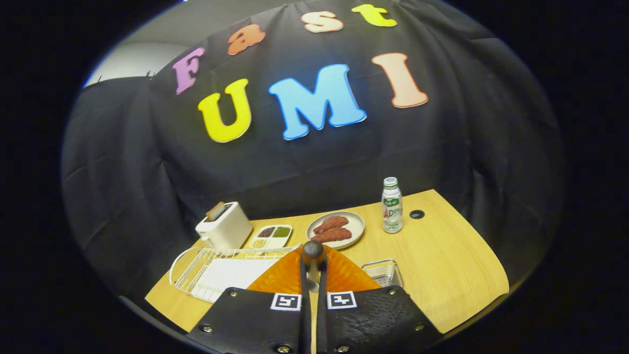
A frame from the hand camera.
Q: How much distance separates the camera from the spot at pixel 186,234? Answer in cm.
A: About 85.8 cm.
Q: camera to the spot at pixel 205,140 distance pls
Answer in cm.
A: About 74.8 cm.
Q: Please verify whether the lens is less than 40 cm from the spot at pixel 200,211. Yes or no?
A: No.
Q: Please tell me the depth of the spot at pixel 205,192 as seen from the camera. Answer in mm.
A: About 844 mm.
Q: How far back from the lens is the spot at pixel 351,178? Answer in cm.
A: About 72.5 cm.
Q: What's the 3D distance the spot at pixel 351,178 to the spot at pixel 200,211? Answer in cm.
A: About 91.2 cm.
